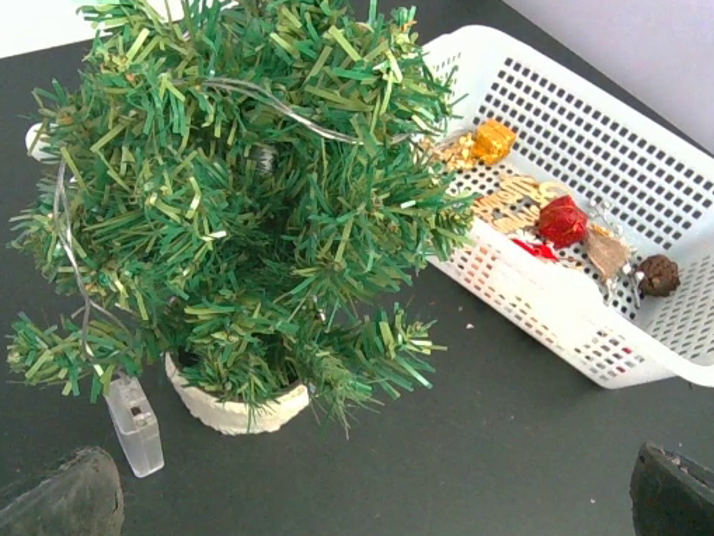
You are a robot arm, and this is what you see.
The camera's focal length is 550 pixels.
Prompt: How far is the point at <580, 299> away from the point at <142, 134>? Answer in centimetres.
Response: ~31.1 centimetres.

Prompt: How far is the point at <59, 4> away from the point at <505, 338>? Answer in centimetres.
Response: ~52.1 centimetres.

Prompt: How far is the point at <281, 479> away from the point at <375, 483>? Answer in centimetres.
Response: ~6.4 centimetres.

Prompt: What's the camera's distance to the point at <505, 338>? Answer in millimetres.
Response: ~465 millimetres.

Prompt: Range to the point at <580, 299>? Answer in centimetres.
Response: ~38.2 centimetres.

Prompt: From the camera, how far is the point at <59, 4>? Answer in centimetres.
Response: ~54.1 centimetres.

